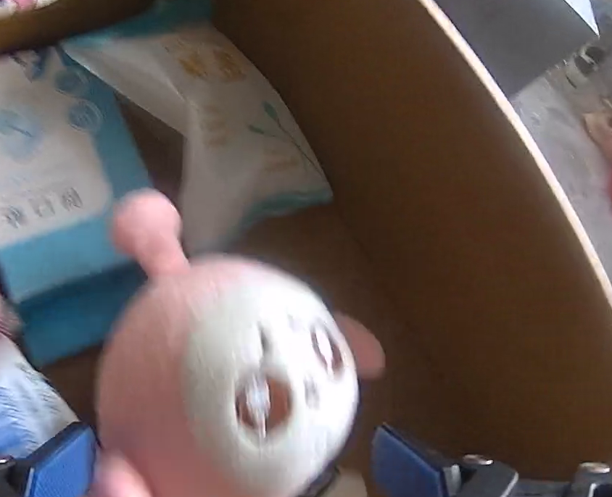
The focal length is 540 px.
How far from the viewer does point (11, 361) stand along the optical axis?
142 mm

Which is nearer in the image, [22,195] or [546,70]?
[22,195]

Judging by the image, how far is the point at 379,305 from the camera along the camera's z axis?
0.868 ft

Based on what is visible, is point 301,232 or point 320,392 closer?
point 320,392

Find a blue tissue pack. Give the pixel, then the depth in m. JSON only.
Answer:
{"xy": [48, 174], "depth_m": 0.184}

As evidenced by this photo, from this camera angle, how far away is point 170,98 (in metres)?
0.21

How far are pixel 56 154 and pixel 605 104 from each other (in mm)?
2015

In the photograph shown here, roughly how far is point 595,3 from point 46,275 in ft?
6.80

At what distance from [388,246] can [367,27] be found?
10.4 cm

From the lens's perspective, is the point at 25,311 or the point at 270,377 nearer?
the point at 270,377

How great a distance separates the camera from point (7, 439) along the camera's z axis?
4.96 inches

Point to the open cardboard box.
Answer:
(411, 116)

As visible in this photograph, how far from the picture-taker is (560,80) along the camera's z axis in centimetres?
173.3

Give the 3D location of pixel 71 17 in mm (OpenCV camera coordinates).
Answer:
(-99, -105, 208)

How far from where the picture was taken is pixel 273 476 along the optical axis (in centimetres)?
13.8

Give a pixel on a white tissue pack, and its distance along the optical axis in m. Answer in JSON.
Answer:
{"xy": [230, 123], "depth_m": 0.219}

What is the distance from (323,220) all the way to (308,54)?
3.27 inches

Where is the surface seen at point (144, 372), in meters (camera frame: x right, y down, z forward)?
(-0.044, 0.034, 0.143)

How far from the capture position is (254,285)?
15.3cm

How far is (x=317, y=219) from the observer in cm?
26.6
